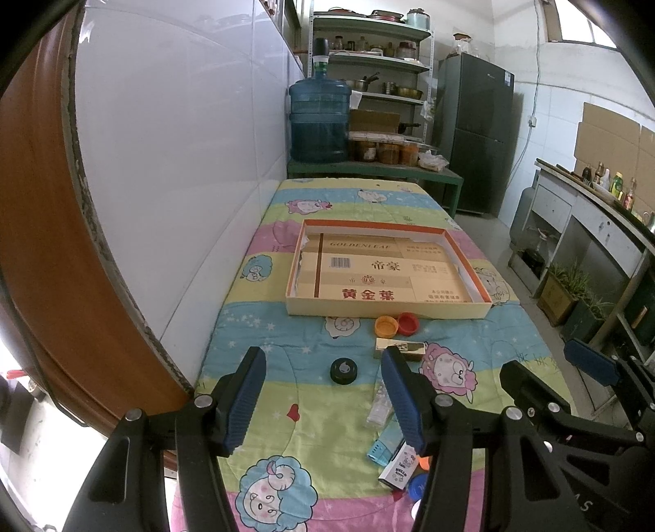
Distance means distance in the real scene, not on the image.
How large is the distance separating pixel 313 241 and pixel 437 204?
1.506 feet

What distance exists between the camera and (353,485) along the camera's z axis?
0.172 metres

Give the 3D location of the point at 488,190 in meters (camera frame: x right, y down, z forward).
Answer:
(1.550, -0.894, 1.878)

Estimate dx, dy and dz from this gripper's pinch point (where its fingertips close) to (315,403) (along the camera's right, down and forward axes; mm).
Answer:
(-8, 87, 109)

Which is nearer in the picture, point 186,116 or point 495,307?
point 186,116

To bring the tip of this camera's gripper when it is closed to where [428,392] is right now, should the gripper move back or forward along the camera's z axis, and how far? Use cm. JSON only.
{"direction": "back", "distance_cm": 4.9}

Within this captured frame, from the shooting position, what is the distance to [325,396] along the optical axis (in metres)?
0.246

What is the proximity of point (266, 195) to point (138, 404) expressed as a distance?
1.880 ft

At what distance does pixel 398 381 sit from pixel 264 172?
2.025 feet

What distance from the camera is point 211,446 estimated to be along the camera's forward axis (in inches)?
2.33

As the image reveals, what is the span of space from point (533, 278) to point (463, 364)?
1406 millimetres

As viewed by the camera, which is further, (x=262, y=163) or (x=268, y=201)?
(x=268, y=201)

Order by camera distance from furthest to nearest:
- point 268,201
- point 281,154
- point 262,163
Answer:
point 281,154 > point 268,201 > point 262,163

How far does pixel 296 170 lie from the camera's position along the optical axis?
0.983 metres

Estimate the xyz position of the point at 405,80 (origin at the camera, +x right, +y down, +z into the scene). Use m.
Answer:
(0.748, -1.873, 1.641)

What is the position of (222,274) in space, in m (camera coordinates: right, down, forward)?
(-0.150, -0.016, 0.352)

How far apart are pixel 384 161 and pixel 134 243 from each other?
1.106 metres

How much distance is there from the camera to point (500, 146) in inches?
61.98

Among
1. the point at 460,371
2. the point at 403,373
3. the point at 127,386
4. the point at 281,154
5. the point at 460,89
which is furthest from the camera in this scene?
the point at 460,89

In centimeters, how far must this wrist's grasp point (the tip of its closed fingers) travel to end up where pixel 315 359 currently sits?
16.0

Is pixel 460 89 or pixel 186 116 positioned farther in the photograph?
pixel 460 89

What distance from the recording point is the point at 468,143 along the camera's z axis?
1.604 metres

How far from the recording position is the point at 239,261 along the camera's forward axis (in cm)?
42.5

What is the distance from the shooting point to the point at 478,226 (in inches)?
72.76

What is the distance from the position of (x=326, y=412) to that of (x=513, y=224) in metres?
2.027

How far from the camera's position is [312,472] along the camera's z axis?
0.182 metres

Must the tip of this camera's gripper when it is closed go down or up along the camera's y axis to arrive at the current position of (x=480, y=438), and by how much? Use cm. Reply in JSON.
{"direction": "down", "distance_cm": 1.7}
